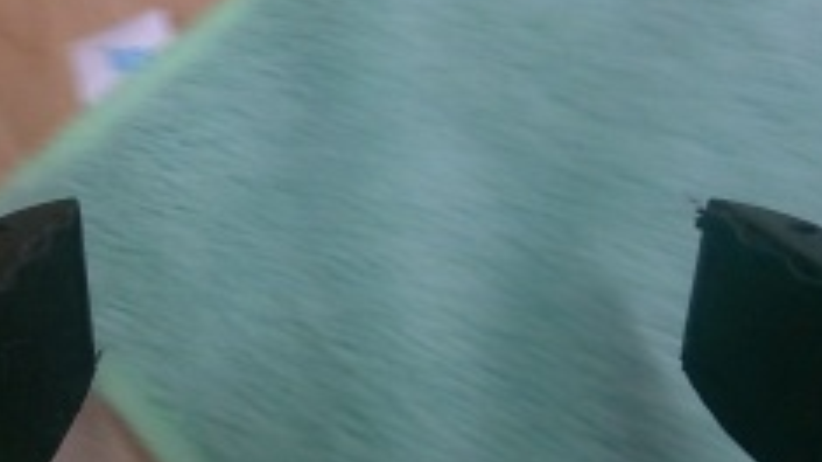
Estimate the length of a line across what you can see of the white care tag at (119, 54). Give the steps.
Actual span ~ 2.2 cm
Edge pixels: (75, 77), (172, 29)
Span in pixels = sqrt((172 - 75)**2 + (77 - 29)**2) = 108 px
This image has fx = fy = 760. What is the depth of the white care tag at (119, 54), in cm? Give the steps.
Depth = focal length * actual span / span in pixels = 760 * 2.2 / 108 = 15.5 cm
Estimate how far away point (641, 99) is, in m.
0.14
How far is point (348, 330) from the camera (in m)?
0.12
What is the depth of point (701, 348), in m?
0.09
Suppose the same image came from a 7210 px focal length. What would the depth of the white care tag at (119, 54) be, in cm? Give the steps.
Depth = focal length * actual span / span in pixels = 7210 * 2.2 / 108 = 146.9 cm
